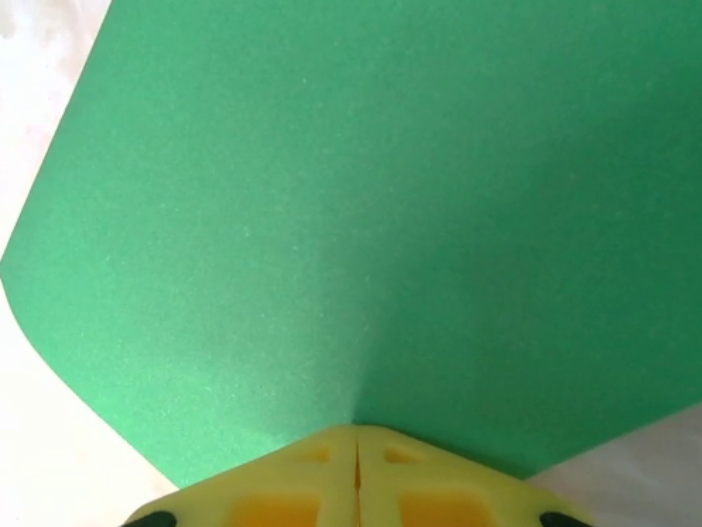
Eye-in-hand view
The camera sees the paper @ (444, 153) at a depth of 7.1 cm.
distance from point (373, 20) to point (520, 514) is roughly 6.2 cm
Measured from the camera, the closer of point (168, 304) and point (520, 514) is point (520, 514).
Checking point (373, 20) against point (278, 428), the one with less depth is point (373, 20).
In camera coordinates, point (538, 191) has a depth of 6.7 cm.
